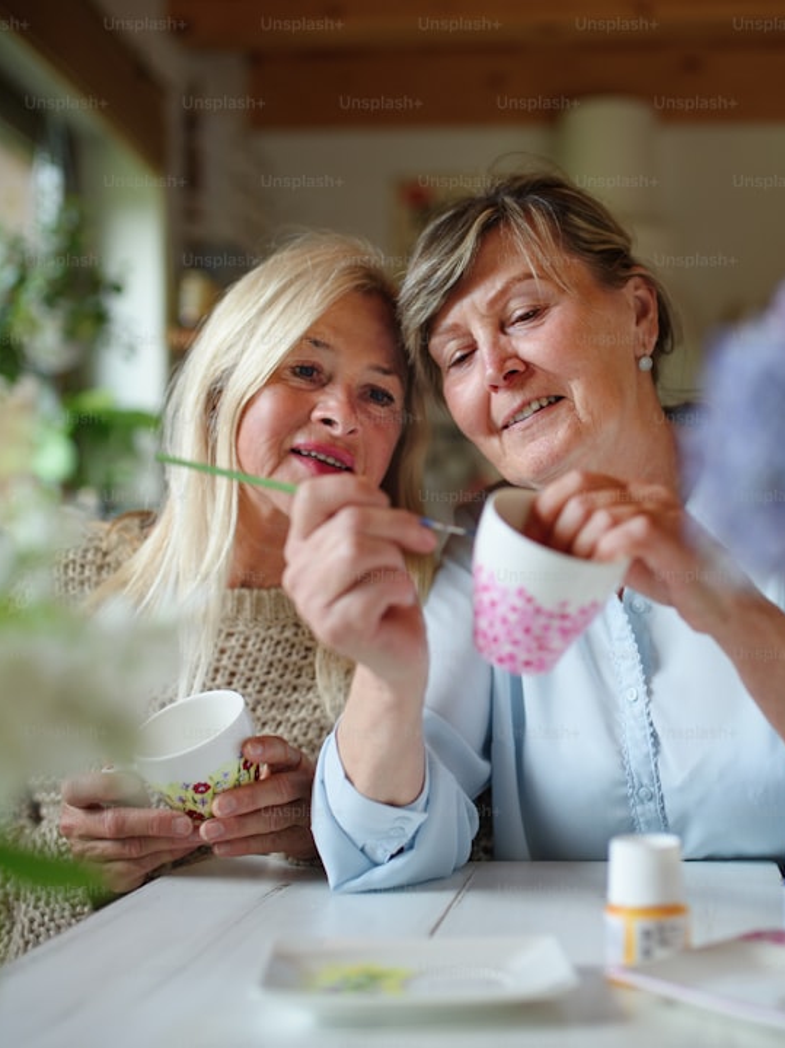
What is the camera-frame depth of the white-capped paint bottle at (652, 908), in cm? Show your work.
Edges: (644, 834), (648, 960)
Actual span across the view ≈ 8.2 cm
Span in the image = √((648 − 644)² + (960 − 834)²) = 126 px
Focal length ≈ 1340 px
Distance from the camera = focal length × actual span ÷ span in the image = 1340 × 8.2 ÷ 126 = 87.2 cm
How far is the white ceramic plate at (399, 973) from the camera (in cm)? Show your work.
Edges: (260, 979), (576, 969)
Actual span across the view ≈ 20.1 cm
Span in the image = √((576 − 260)² + (979 − 969)²) = 316 px
Distance from the camera = focal length × actual span ÷ span in the image = 1340 × 20.1 ÷ 316 = 85.2 cm
